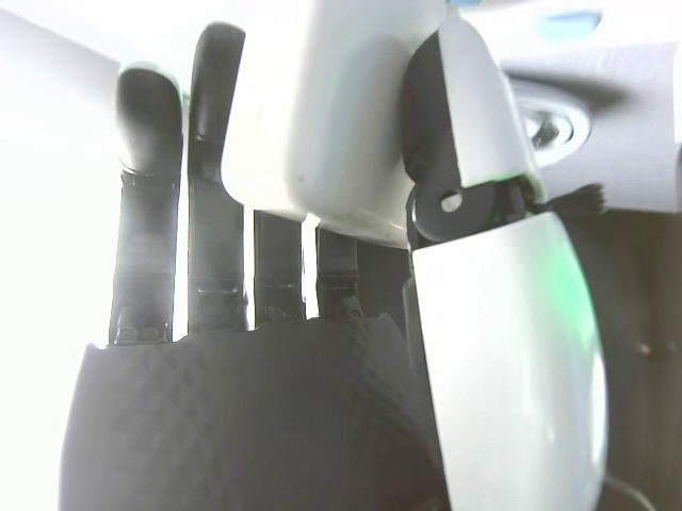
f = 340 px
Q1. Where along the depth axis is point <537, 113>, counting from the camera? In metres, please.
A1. 0.195 metres

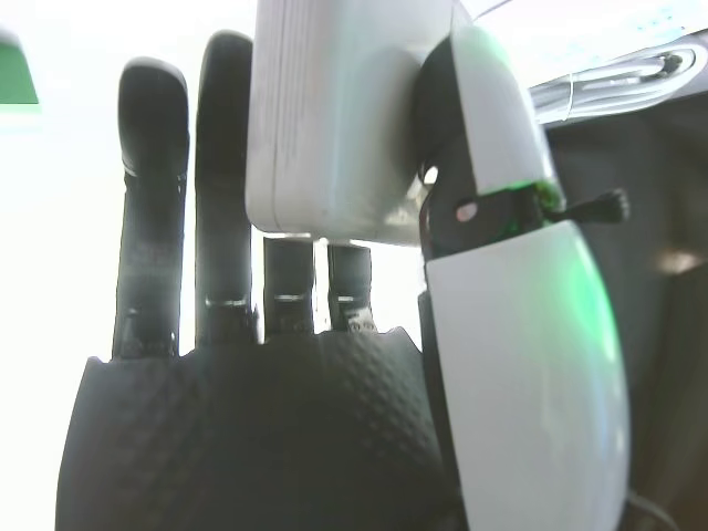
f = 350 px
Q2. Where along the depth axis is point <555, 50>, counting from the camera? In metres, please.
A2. 0.197 metres

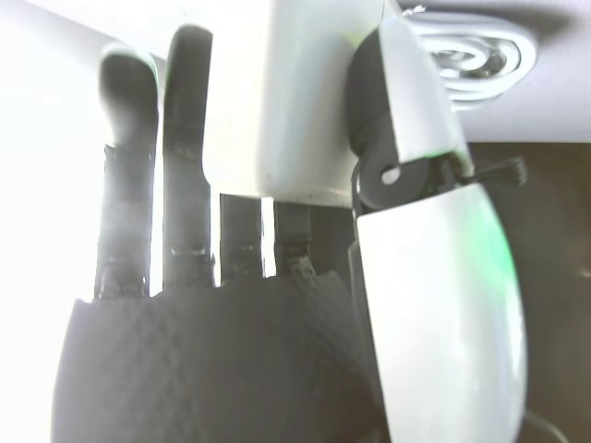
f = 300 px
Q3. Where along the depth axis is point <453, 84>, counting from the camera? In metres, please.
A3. 0.204 metres

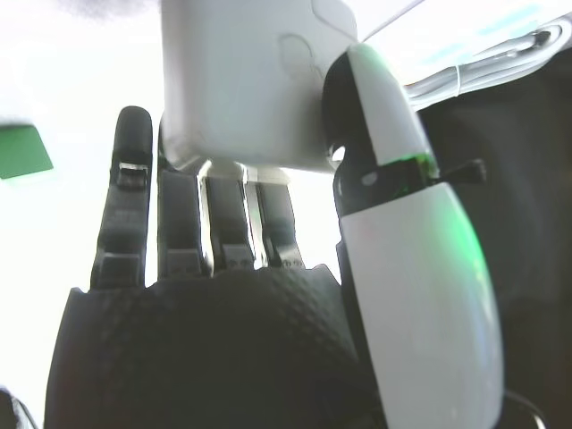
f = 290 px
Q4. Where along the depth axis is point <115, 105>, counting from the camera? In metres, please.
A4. 0.198 metres

